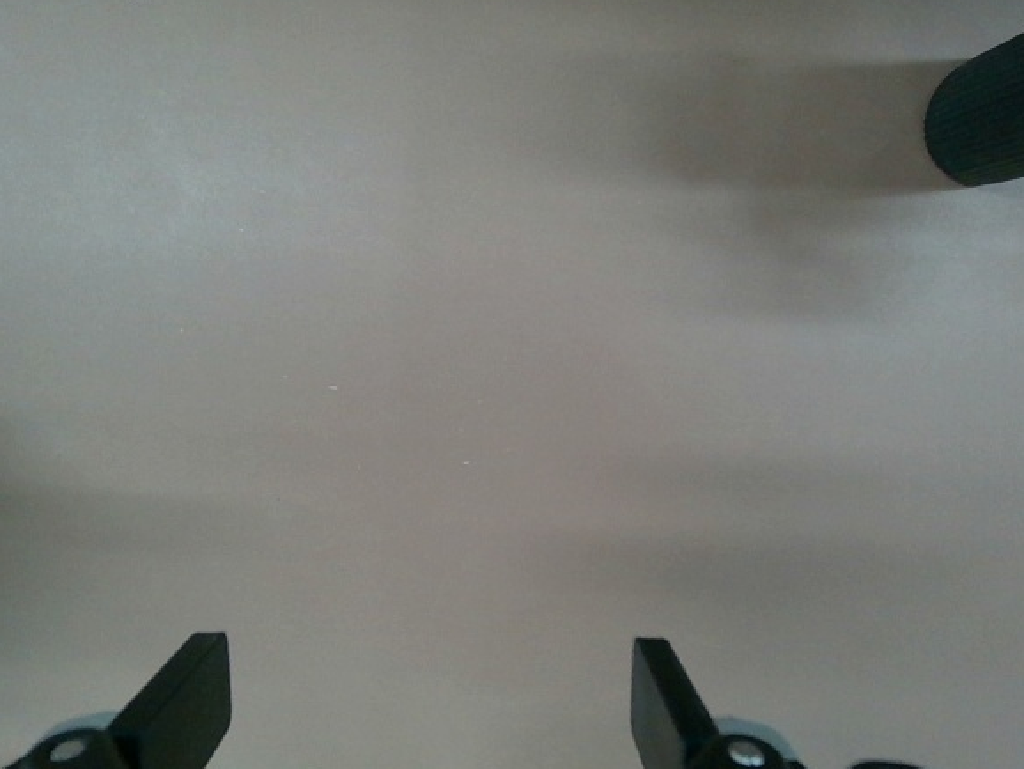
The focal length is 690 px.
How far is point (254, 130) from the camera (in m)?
0.535
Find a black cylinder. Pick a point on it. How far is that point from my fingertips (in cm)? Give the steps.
Where the fingertips would meet: at (437, 654), depth ≈ 16.4 cm
Black cylinder: at (984, 123), depth ≈ 45.7 cm
Forward = object depth − fingertip depth = 45.7 − 16.4 = 29.3 cm
Right of the fingertips ≈ 34.9 cm
Down from the fingertips ≈ -25.0 cm
Total distance = √(forward² + right² + down²) = √(29.3² + 34.9² + (-25.0)²) = 52.0 cm
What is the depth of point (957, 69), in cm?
50.4
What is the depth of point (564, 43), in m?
0.525
